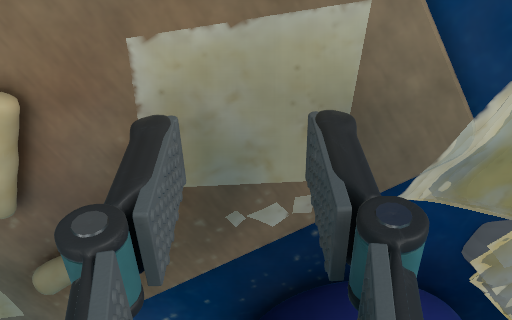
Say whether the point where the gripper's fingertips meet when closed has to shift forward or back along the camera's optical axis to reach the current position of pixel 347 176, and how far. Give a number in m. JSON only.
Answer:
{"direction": "back", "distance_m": 0.023}

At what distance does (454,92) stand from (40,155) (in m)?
0.148

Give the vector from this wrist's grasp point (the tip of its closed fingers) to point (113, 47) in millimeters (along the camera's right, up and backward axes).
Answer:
(-42, 40, -16)

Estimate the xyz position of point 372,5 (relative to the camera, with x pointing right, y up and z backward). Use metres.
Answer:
(0.035, 0.047, -0.146)

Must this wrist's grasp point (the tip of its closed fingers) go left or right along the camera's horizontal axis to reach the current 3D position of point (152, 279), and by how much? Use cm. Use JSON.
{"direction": "left", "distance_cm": 2.2}

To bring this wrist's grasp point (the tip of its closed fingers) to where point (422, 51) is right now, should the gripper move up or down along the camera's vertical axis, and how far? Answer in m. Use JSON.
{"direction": "up", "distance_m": 0.039}

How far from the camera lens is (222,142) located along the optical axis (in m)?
0.173

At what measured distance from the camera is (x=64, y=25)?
5.83 inches

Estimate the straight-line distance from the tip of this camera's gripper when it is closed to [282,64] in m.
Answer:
0.042

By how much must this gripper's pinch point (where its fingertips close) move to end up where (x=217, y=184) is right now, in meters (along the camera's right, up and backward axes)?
(-0.011, -0.005, -0.048)

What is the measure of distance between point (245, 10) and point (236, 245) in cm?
9.9

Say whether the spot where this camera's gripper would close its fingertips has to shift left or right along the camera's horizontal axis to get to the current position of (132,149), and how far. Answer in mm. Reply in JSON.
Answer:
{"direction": "left", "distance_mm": 29}

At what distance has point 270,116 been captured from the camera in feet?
0.549

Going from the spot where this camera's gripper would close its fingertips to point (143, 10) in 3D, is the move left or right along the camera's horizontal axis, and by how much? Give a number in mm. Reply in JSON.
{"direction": "left", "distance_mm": 31}

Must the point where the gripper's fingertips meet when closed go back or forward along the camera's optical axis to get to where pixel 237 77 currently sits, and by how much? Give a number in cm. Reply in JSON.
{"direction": "forward", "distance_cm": 2.3}

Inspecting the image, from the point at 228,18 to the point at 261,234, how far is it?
9.1 centimetres

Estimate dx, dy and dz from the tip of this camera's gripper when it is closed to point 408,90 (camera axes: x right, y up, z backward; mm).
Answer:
(55, 28, -27)

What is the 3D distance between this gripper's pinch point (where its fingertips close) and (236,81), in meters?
0.038

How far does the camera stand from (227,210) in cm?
19.2

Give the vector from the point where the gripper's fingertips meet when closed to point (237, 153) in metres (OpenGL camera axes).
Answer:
(-0.003, 0.007, -0.040)
